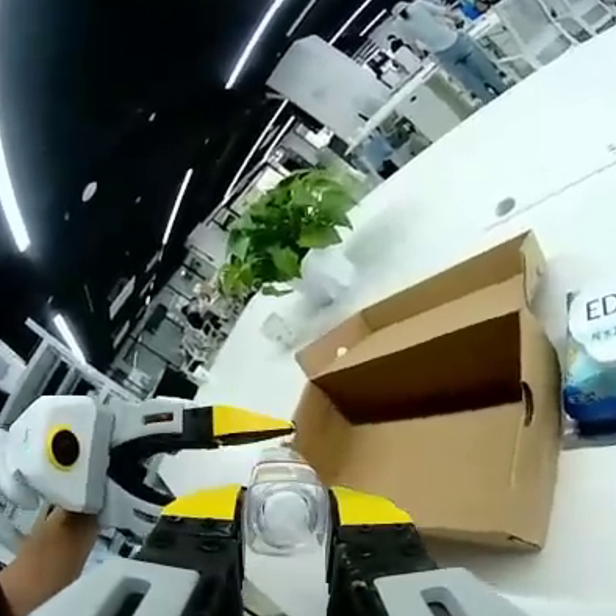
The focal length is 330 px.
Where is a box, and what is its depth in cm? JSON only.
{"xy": [430, 405], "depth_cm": 33.2}
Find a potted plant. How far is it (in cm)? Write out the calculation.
Position in the image: (297, 218)
Opposite edges: (235, 224), (331, 246)
Apparent span = sqrt((331 - 235)**2 + (246 - 224)**2) = 98 px
Physical span ~ 20.9 cm
Distance = focal length * physical span / apparent span = 330 * 20.9 / 98 = 70.4 cm
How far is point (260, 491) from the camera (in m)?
0.103
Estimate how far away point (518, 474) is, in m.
0.132
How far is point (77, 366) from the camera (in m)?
2.040
